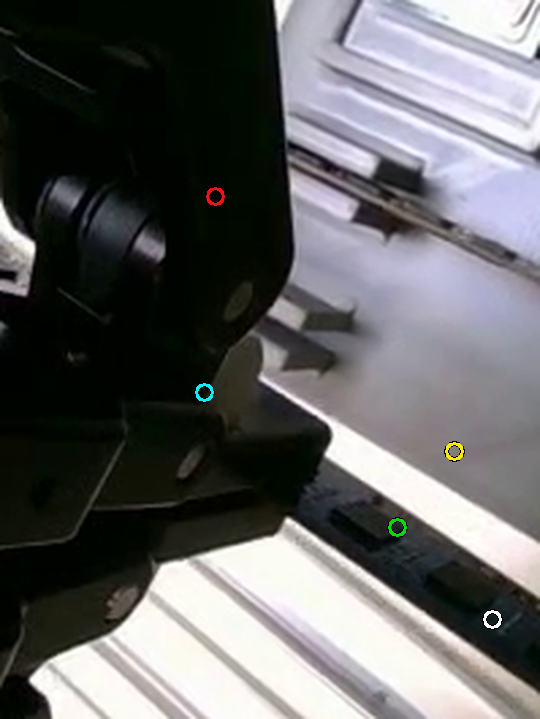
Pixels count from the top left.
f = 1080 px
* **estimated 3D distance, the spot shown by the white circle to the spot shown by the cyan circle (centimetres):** 5.7
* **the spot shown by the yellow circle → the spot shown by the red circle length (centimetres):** 15.4
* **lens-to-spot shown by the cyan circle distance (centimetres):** 11.9
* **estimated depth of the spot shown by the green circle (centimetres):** 15.9
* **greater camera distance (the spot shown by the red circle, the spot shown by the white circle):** spot shown by the white circle
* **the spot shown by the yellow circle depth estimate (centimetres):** 24.2
